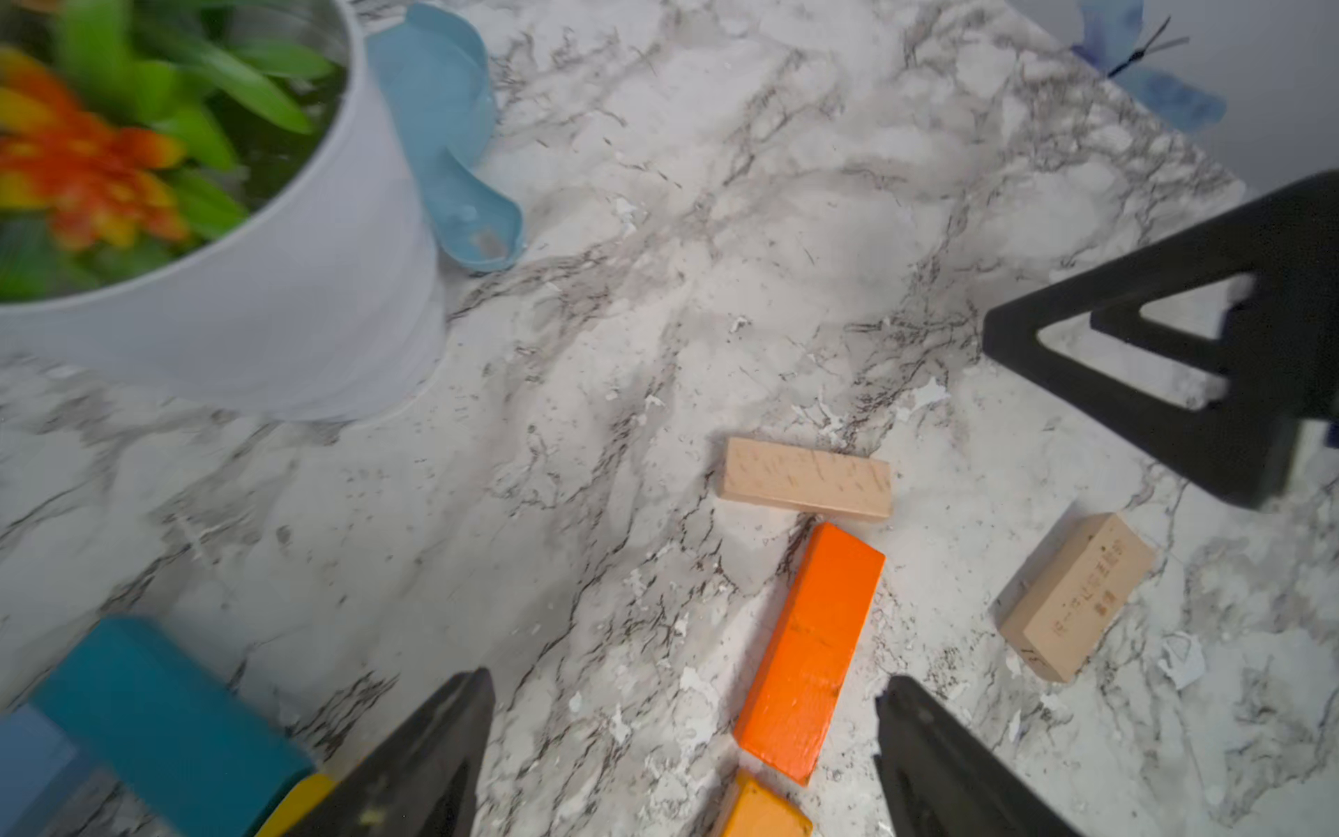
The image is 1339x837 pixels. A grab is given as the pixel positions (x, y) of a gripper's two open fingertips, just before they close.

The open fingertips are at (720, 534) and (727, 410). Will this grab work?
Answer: Yes

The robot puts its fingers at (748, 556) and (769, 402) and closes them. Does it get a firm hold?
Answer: Yes

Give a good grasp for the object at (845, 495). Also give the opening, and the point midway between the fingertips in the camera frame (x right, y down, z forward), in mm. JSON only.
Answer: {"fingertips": [[758, 541], [781, 418]], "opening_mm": 57, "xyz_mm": [44, 22, 220]}

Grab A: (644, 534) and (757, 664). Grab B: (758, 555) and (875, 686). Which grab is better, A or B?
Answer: B

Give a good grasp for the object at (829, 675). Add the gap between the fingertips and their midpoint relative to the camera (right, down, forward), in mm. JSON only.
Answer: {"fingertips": [[752, 609], [863, 676]], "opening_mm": 52, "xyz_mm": [56, 86, 199]}

